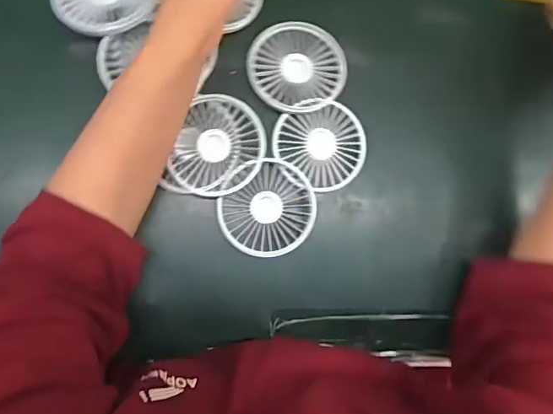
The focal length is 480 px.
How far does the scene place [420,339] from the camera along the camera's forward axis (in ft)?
1.52

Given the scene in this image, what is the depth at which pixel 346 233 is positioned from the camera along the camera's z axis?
0.46m

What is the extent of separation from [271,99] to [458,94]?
0.18 metres

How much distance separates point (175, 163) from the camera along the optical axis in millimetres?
427

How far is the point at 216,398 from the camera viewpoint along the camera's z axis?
319mm

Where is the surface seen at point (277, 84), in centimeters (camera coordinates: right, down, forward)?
(0.1, -11.3, 44.4)

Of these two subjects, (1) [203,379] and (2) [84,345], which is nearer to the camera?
(2) [84,345]

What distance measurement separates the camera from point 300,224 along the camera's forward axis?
1.483ft

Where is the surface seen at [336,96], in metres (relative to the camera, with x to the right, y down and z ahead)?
(0.056, -0.104, 0.454)

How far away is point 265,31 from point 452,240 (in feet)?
0.88

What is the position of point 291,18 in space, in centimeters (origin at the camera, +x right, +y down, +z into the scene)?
(1.4, -17.8, 45.5)

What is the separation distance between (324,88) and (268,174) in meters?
0.10

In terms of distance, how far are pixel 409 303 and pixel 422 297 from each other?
1.5cm

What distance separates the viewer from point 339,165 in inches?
17.92

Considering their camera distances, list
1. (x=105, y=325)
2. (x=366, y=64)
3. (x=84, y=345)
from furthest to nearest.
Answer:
(x=366, y=64), (x=105, y=325), (x=84, y=345)

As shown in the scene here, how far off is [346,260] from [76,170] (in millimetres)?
255

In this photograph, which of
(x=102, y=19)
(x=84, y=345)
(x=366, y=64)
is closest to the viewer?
(x=84, y=345)

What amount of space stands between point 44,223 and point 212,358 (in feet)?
0.55

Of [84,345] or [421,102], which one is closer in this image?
[84,345]

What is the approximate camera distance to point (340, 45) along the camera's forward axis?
459 millimetres

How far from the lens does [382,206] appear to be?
47.3cm

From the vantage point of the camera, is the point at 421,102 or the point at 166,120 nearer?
the point at 166,120

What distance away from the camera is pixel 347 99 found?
459mm
